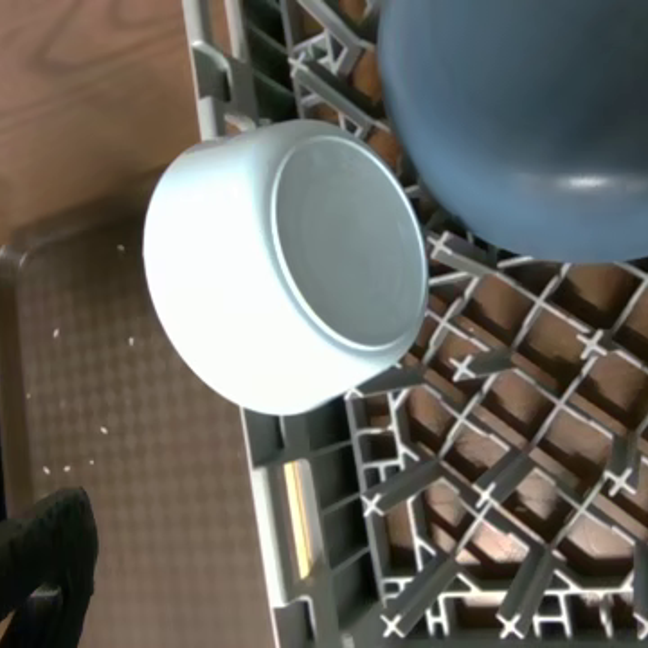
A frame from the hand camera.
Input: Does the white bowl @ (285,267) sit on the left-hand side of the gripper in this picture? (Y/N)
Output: Y.
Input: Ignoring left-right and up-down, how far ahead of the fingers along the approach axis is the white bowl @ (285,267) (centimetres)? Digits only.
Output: 10.1
